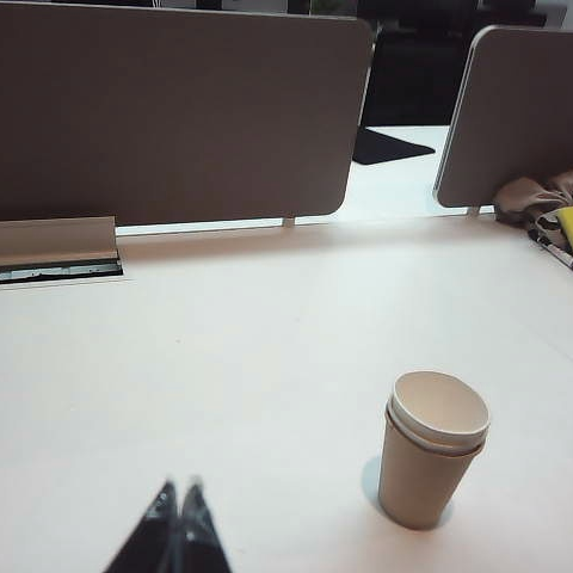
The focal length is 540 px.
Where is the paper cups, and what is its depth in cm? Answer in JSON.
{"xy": [430, 451], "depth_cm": 40.4}
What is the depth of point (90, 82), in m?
0.769
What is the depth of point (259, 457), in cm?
51.2
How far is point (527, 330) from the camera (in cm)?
74.0
